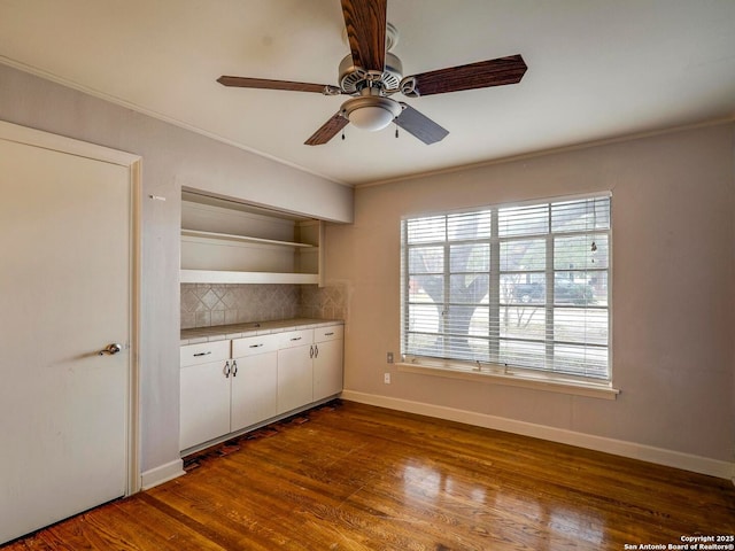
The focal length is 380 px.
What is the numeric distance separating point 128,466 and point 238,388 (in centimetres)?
100

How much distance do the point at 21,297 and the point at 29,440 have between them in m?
0.77

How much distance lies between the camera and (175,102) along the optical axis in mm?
2486

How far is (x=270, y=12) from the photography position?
164 cm

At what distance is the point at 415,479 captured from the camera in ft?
8.77

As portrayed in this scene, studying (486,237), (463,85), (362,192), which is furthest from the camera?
(362,192)

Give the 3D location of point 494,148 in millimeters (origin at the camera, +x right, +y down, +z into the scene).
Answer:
(1095, -1095, 3307)

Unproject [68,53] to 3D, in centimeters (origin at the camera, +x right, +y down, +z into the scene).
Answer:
(-153, -114, 196)

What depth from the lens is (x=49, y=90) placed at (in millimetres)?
2172

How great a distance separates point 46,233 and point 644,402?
13.8 feet

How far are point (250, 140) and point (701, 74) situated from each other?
9.73 ft

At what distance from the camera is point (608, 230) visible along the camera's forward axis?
315 cm

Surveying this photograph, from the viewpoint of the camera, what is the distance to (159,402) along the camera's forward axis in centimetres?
265

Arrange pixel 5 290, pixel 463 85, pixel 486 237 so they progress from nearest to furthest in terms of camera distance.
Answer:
1. pixel 463 85
2. pixel 5 290
3. pixel 486 237

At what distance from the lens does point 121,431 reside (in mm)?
2438

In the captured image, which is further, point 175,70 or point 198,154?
point 198,154

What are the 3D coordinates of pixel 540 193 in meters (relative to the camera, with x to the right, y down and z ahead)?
(1.54, -0.73, 3.42)

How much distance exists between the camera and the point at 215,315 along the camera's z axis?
13.0 ft

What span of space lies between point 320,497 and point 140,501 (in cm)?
113

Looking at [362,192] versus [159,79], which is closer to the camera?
[159,79]

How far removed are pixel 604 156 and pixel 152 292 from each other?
3.62 m

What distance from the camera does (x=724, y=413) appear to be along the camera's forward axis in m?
2.70
